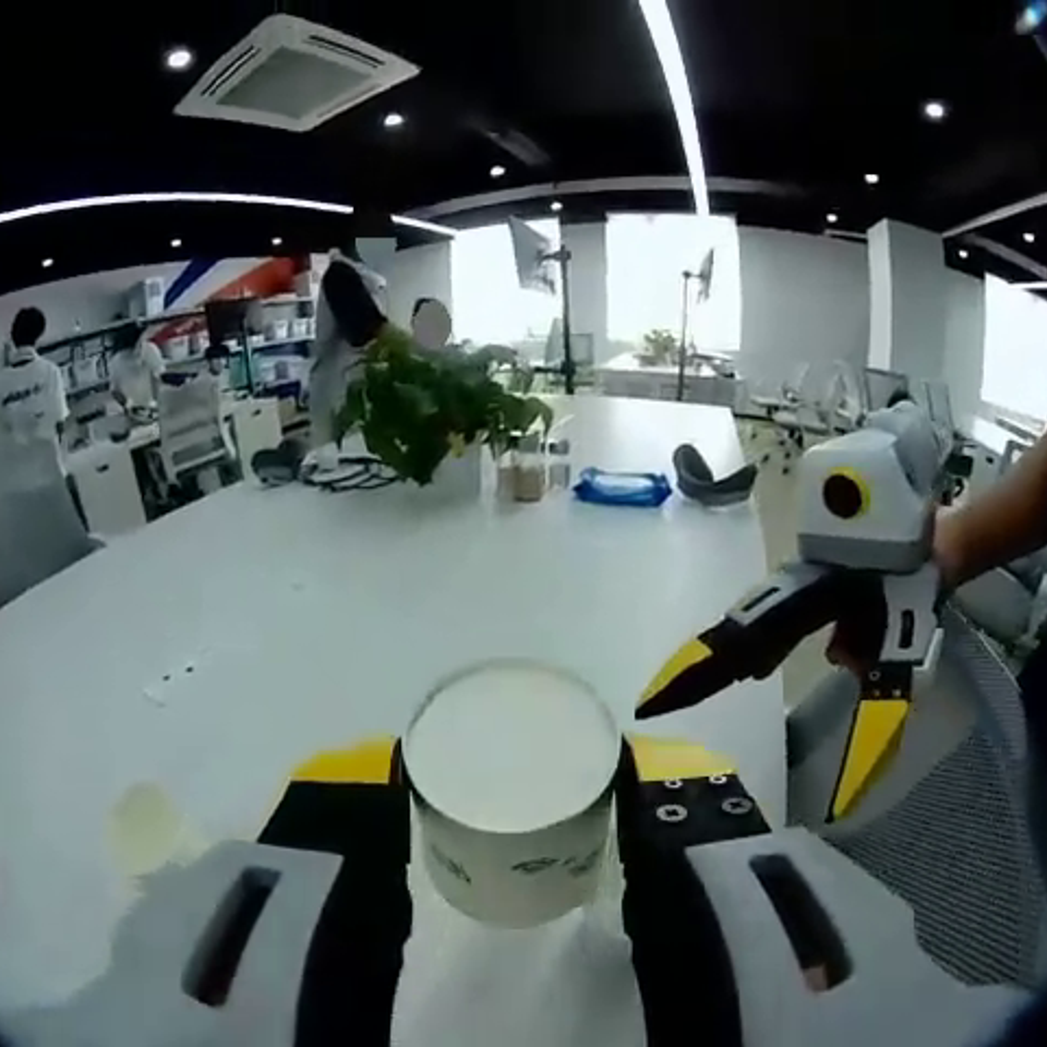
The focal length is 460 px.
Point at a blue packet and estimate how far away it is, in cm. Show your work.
Pixel: (622, 489)
Endpoints: (575, 484), (670, 492)
Span in the image = √((670 − 575)² + (492 − 484)²) = 95 px
Physical span ≈ 18.0 cm
Distance = focal length × physical span ÷ span in the image = 460 × 18.0 ÷ 95 = 87.2 cm
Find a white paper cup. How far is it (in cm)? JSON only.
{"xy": [513, 790], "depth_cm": 8.6}
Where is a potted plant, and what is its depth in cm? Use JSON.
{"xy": [419, 404], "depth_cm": 72.1}
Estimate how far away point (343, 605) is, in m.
0.555
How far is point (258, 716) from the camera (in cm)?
37.2
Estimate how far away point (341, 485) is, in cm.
99.2
